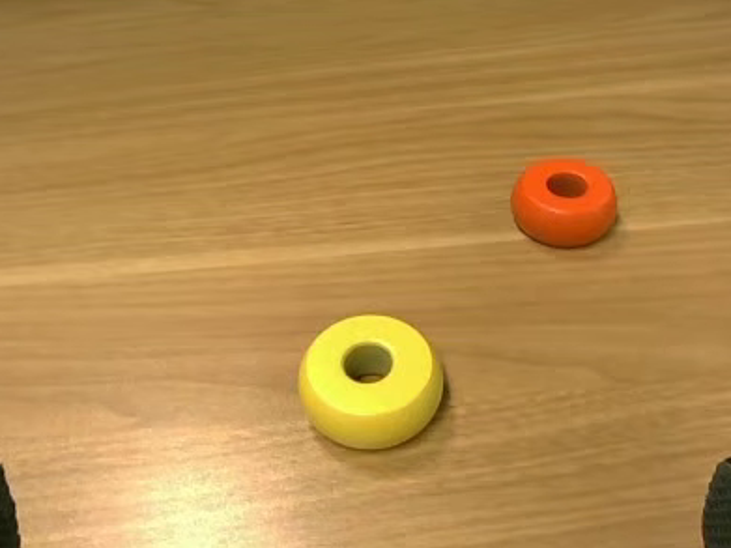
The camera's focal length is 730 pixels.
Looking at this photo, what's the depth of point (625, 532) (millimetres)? I'd say 218 millimetres.
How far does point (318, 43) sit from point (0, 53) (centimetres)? 20.8 centimetres
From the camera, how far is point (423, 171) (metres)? Estimated at 0.349 metres.
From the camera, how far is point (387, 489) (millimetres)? It's roughly 231 millimetres from the lens.
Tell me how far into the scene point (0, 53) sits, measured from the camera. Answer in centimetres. 46.3 centimetres from the camera.
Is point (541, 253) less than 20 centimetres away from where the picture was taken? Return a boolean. False
